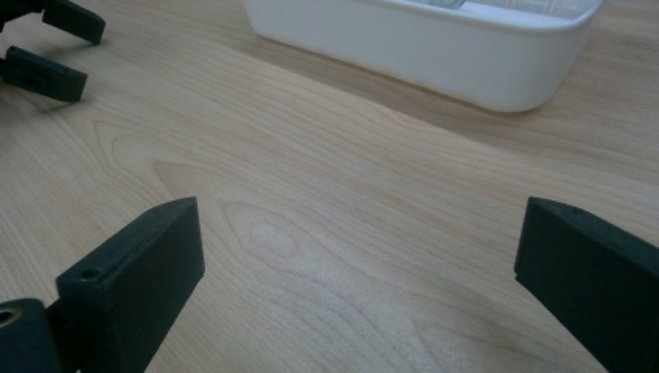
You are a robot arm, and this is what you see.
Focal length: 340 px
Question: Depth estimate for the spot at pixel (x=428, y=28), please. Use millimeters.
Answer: Estimated at 159 millimeters.

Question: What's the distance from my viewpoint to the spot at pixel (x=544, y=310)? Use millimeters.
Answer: Somewhere near 112 millimeters.

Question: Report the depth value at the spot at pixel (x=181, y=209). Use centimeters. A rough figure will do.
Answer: Depth: 8 centimeters.

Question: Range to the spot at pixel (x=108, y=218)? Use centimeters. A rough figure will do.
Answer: Estimated at 16 centimeters.

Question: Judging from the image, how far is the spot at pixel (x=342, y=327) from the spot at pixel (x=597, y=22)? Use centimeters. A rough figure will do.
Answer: Straight line: 26 centimeters.

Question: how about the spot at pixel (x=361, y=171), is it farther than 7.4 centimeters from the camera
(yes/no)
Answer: Yes

